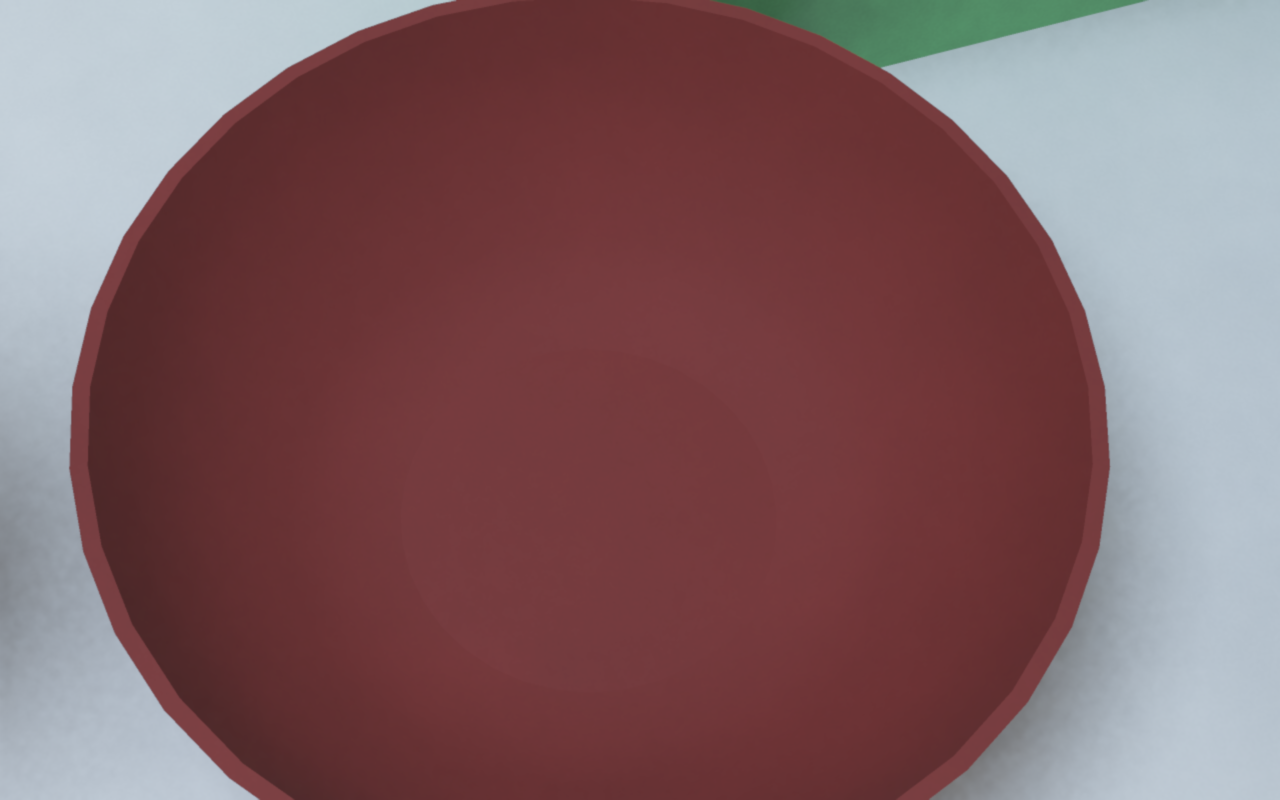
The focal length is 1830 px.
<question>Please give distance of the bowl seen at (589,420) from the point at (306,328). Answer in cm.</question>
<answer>5.9 cm.</answer>
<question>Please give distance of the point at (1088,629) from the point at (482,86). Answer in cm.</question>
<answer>16.0 cm.</answer>
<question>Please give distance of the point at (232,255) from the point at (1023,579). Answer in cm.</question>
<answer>15.8 cm.</answer>
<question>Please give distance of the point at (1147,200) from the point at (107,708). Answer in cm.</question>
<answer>24.5 cm.</answer>
